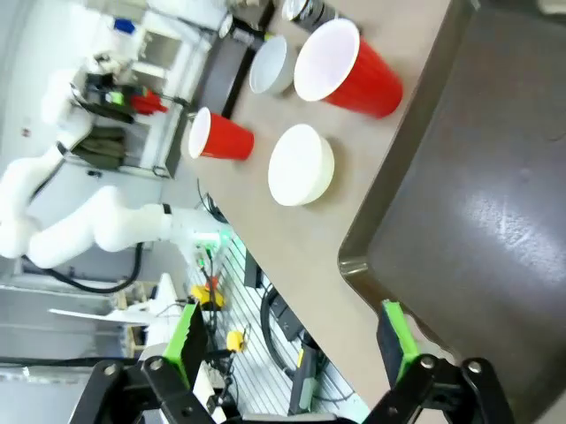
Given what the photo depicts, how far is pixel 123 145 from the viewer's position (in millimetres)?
3458

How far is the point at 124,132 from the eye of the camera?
3429mm

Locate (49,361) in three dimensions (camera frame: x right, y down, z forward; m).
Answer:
(-0.481, 0.289, 0.474)

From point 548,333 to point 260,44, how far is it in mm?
690

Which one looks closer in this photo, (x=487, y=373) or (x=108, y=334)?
(x=487, y=373)

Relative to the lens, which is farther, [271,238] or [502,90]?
[271,238]

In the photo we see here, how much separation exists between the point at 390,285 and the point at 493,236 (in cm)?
12.9

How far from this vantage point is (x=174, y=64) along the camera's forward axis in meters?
3.335

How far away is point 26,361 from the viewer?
16.67 inches

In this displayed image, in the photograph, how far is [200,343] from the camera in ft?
0.415

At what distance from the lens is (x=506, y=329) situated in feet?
0.744

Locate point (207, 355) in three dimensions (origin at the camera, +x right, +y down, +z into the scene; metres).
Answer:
(-0.188, 0.322, 0.694)

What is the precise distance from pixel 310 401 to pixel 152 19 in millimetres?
3920

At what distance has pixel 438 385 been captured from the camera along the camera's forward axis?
0.084 metres

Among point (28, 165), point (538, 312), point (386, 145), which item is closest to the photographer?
point (538, 312)

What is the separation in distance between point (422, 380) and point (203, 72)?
964mm

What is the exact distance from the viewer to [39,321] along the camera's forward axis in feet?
8.681

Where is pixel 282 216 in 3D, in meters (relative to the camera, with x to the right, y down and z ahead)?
(-0.008, -0.003, 0.514)

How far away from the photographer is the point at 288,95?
0.540 meters

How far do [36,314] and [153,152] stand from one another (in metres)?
2.438

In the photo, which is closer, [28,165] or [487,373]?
[487,373]

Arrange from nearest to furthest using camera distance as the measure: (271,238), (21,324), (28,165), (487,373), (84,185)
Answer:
1. (487,373)
2. (271,238)
3. (28,165)
4. (21,324)
5. (84,185)

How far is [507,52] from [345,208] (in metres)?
0.275
